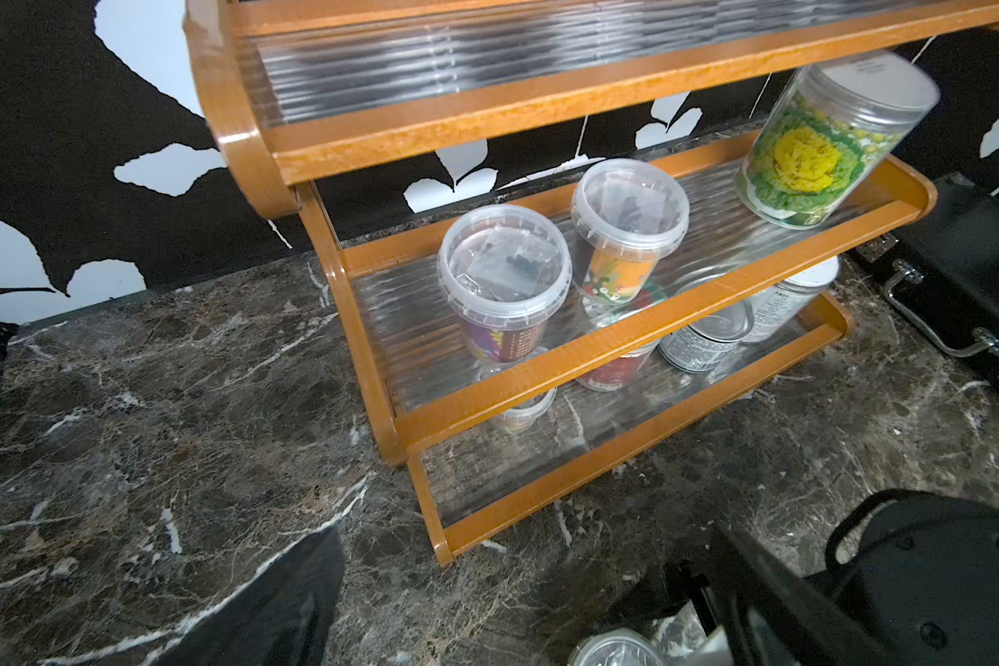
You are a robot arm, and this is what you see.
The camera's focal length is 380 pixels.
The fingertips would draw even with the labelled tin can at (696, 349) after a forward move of 26 cm.
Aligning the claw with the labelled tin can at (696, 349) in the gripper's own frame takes 17 cm right and 9 cm down.
